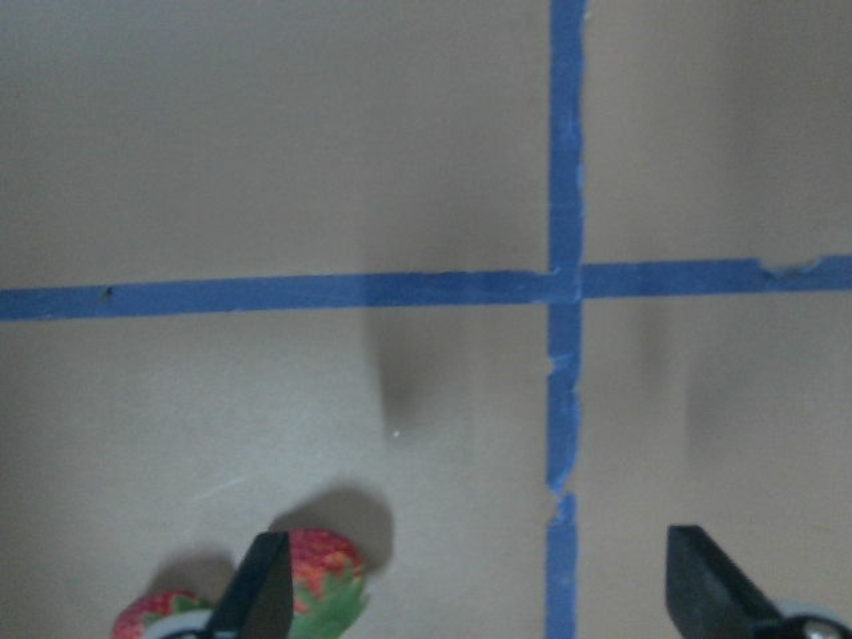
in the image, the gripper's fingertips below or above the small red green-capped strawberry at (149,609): above
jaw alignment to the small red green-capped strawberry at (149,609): left: 0.094m, down: 0.029m
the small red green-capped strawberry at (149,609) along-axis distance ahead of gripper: 0.017m
